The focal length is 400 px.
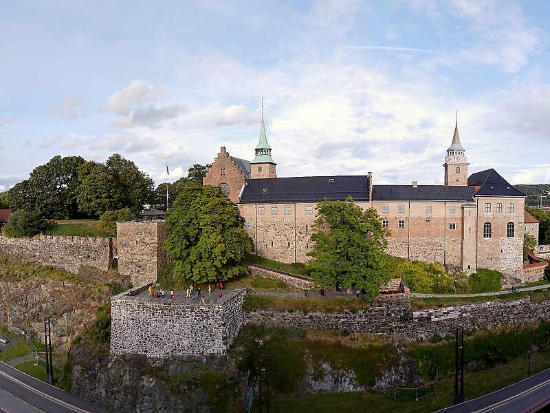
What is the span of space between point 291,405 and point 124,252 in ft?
66.0

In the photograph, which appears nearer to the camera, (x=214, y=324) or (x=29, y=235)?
(x=214, y=324)

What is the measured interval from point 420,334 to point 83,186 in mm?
41765

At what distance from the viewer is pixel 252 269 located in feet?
123

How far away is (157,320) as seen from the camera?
28.4 metres

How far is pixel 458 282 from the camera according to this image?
39656 mm

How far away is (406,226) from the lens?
142 ft

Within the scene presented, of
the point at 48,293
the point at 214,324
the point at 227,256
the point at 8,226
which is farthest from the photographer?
the point at 8,226

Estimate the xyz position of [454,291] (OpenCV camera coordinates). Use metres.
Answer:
(17.54, 8.28, 38.59)

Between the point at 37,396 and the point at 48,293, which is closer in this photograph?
the point at 37,396

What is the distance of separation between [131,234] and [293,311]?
16.7 m

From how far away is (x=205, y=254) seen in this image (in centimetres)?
3244

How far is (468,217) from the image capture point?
4244 cm

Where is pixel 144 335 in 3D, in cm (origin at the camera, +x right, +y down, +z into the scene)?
(-949, 934, 2866)

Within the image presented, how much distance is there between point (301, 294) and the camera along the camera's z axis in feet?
105

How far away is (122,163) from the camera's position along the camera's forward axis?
5350cm

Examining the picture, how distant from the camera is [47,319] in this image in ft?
122

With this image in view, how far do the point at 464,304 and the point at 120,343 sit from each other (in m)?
27.4

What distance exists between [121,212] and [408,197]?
31403 millimetres

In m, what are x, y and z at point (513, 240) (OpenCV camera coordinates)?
(25.53, 3.65, 42.41)

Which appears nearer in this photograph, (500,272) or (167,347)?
(167,347)

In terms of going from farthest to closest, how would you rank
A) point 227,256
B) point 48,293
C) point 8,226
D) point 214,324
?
point 8,226 > point 48,293 > point 227,256 > point 214,324

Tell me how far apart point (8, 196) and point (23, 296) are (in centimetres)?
1620
